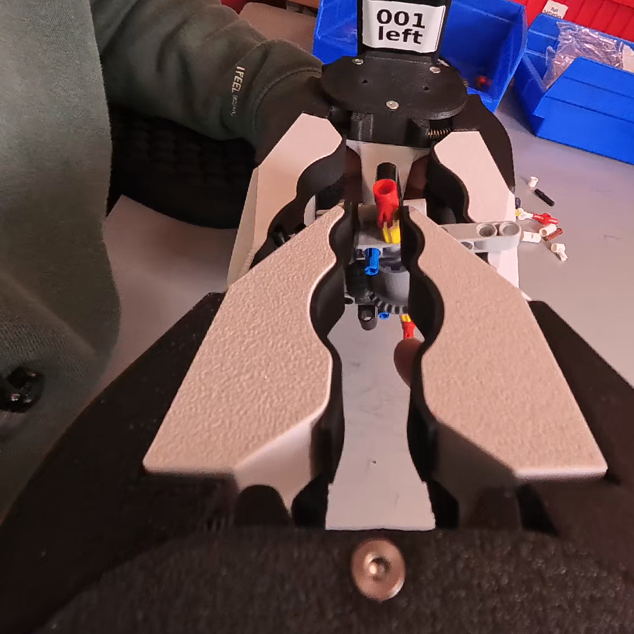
Please report the distance between the lens and the red pin at (x=385, y=194). Answer in cm.
13.9 centimetres
please estimate depth for the assembly at (x=381, y=280)
Answer in cm.
16.6 centimetres
Which object lies further away from the lens, the spot at (x=309, y=348) or the spot at (x=139, y=186)?
the spot at (x=139, y=186)
